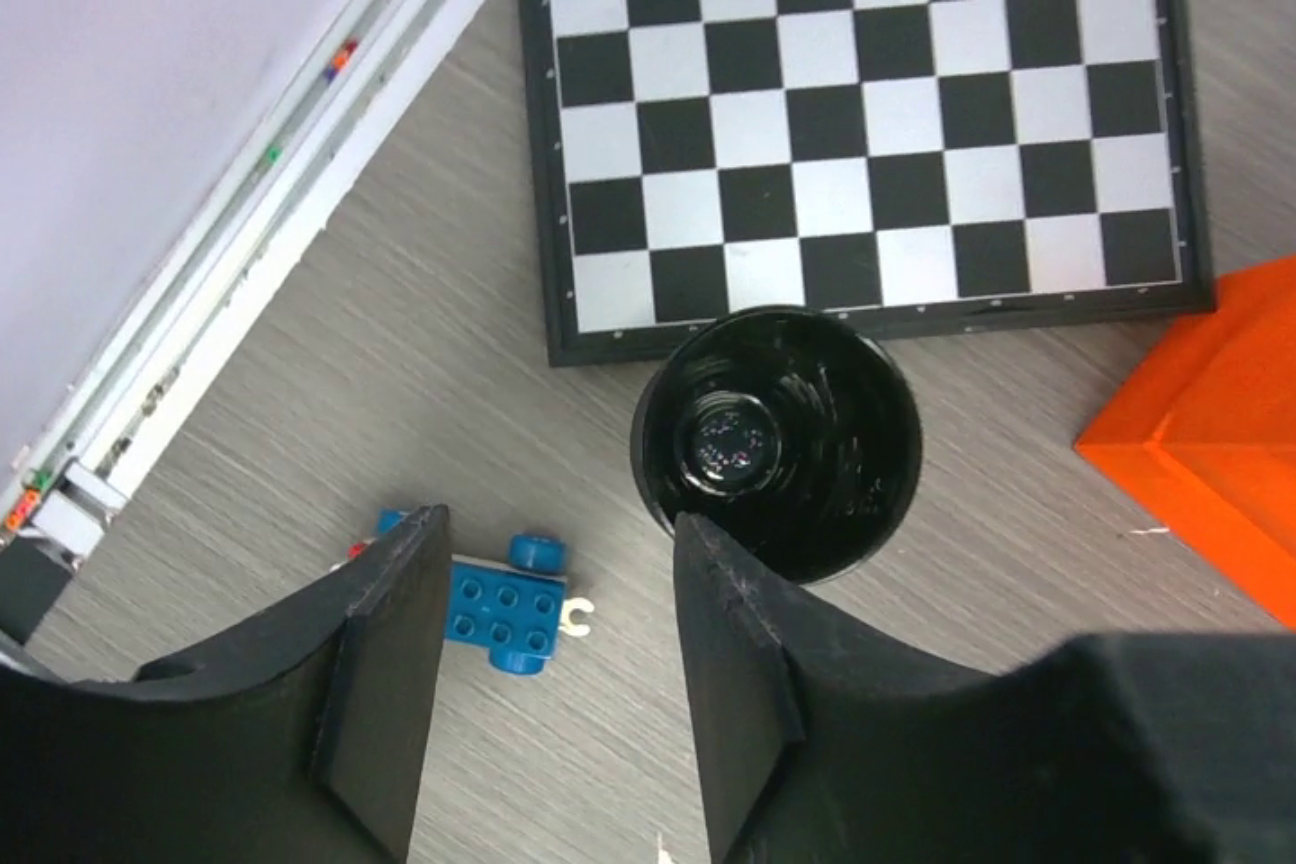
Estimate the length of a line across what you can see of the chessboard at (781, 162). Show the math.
True span ≈ 31.2 cm
Edges: (537, 183), (1194, 129)
Span in the image = √((1194 − 537)² + (183 − 129)²) = 659 px
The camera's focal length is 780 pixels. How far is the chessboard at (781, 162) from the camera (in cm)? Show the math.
Depth = focal length × true span ÷ span in the image = 780 × 31.2 ÷ 659 = 36.9 cm
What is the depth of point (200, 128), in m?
0.383
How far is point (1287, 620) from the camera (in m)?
0.374
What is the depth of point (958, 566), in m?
0.381
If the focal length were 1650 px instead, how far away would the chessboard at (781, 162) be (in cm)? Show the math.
Depth = focal length × true span ÷ span in the image = 1650 × 31.2 ÷ 659 = 78.1 cm
